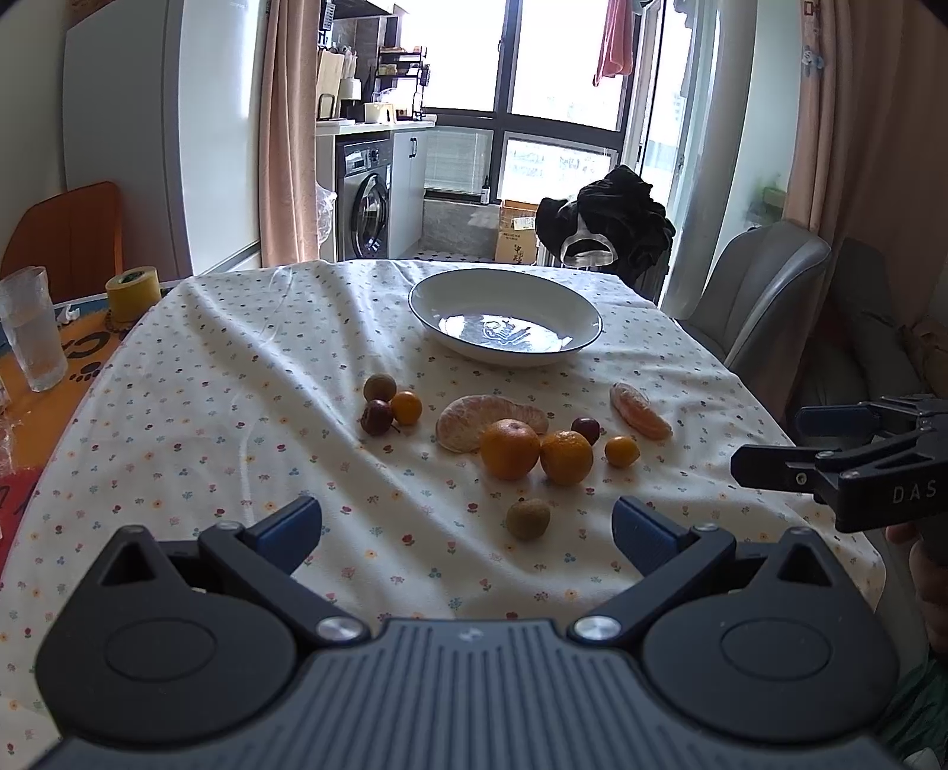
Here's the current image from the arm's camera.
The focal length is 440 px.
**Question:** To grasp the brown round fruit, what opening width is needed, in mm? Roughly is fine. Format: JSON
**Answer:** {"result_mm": 29}

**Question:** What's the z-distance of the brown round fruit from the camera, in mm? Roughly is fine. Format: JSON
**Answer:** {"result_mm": 266}

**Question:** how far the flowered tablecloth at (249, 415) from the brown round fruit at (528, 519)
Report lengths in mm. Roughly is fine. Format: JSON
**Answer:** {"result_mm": 237}

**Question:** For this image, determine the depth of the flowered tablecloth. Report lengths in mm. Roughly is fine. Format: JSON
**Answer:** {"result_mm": 334}

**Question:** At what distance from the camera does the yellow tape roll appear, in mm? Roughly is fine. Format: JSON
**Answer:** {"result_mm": 445}

